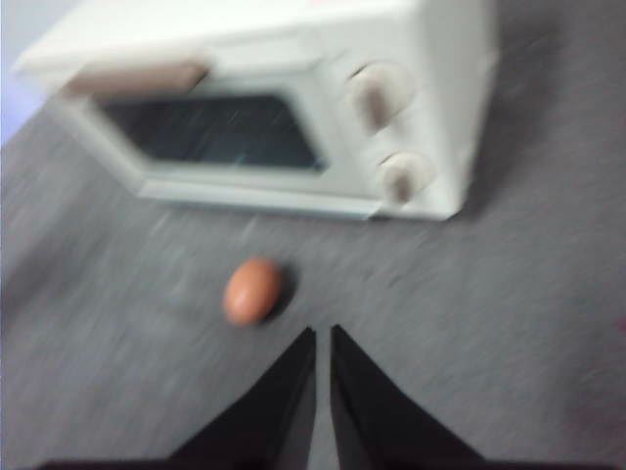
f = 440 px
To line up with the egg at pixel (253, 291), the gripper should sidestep left.
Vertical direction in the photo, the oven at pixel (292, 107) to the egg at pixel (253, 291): down.
